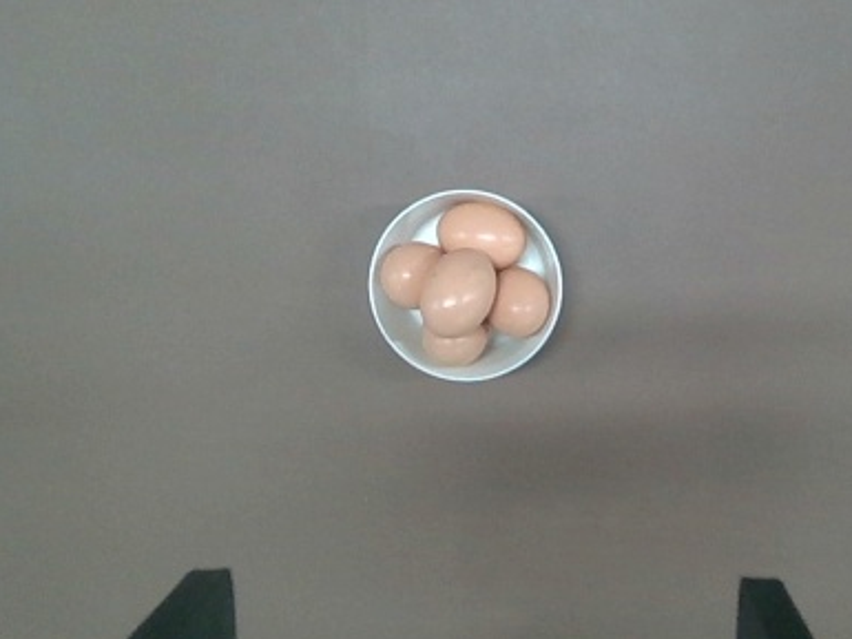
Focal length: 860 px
Q: Where does the bowl seen at (392, 306) sit relative to the end effector, in its frame, along all three axes?
Options: left by 86mm, up by 1mm and forward by 386mm | right by 86mm, up by 1mm and forward by 386mm
A: left by 86mm, up by 1mm and forward by 386mm
